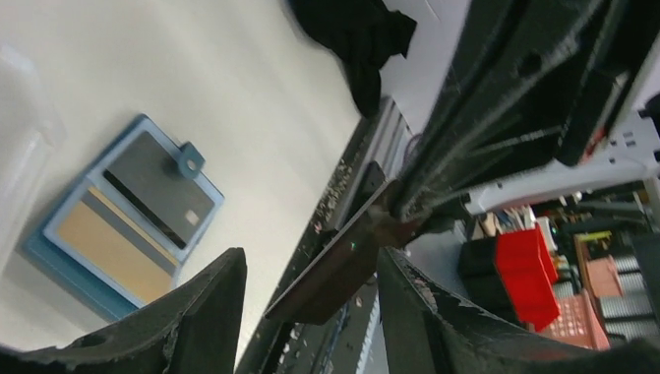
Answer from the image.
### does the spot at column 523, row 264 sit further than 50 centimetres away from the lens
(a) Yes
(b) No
a

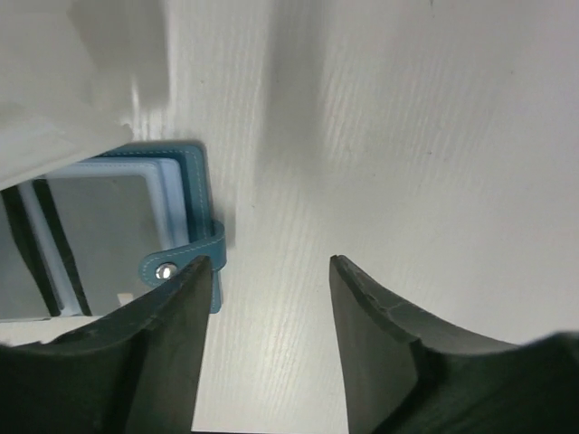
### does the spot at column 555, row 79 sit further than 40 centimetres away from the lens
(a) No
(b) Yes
a

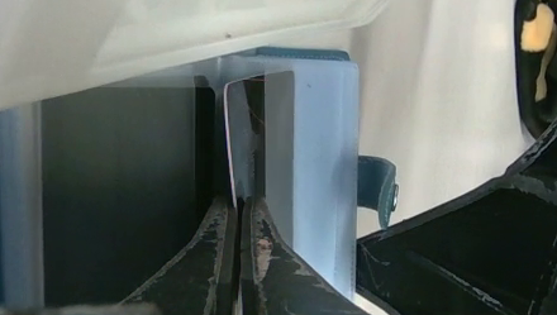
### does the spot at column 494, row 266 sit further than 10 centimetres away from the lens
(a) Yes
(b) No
a

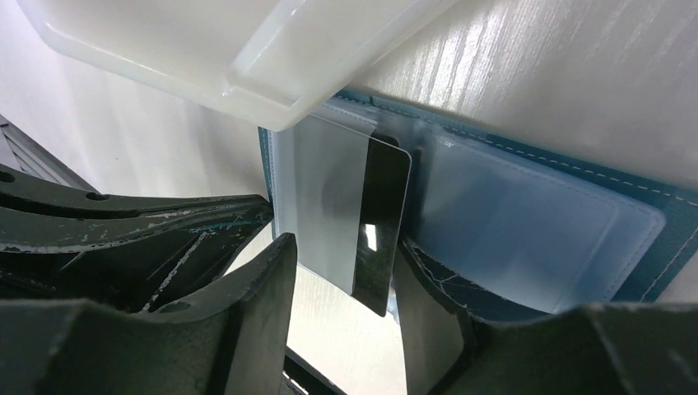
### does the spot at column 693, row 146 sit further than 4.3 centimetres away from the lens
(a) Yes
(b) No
a

